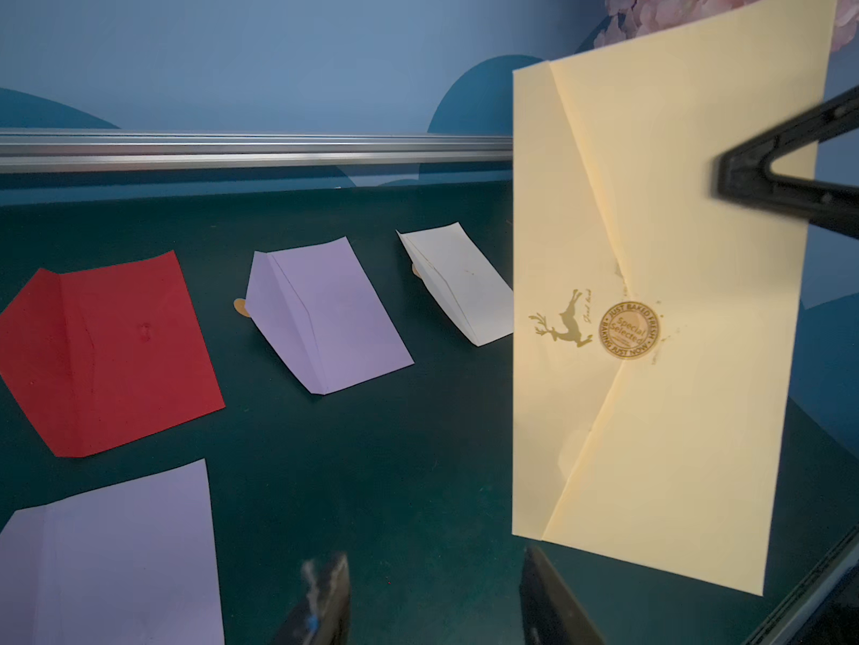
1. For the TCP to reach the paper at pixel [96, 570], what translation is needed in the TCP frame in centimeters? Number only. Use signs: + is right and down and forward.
-24.9, +16.3, +10.6
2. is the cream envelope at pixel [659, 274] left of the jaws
No.
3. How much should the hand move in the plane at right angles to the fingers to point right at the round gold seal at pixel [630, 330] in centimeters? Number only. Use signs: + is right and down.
+8.6, -2.4
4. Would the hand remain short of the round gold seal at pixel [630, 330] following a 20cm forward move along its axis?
No.
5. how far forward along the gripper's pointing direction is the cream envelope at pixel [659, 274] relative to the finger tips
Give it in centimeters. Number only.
8.5
